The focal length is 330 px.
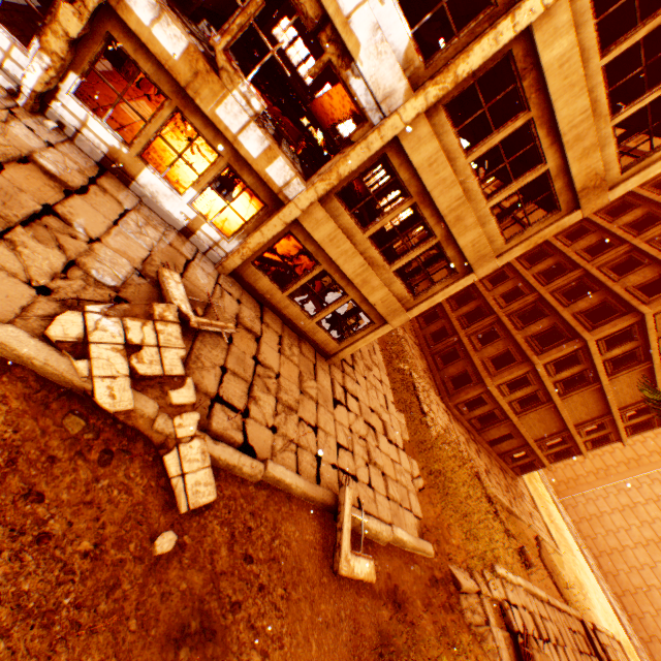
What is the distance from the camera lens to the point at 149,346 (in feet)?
19.0

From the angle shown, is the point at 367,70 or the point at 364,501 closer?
the point at 367,70

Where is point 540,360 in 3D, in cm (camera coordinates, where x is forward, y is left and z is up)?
(2111, -1342, -195)

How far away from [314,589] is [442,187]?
9303 mm

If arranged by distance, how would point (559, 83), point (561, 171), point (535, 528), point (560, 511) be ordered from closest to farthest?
1. point (559, 83)
2. point (561, 171)
3. point (535, 528)
4. point (560, 511)

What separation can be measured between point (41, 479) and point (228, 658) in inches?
133

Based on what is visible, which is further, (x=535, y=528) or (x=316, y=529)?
(x=535, y=528)

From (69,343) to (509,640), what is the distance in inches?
586

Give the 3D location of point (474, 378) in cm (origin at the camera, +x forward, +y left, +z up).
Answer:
(2322, -1012, -337)

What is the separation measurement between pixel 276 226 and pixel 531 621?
17478 mm

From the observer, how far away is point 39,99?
667 cm

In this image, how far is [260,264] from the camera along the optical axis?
10836 mm

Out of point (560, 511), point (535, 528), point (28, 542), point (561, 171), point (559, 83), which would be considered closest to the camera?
point (28, 542)

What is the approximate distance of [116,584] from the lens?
400cm

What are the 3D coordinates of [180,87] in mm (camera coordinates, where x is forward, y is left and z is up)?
(6777, 3082, 4988)

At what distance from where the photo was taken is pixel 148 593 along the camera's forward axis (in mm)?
4207

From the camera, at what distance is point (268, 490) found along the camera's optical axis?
673 cm

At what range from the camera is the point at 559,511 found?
39.2m

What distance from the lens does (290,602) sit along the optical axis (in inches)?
227

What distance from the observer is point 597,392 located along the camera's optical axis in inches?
938

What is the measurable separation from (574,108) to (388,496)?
1122 centimetres

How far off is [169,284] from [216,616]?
5.73m

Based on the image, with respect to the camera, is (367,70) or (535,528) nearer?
(367,70)
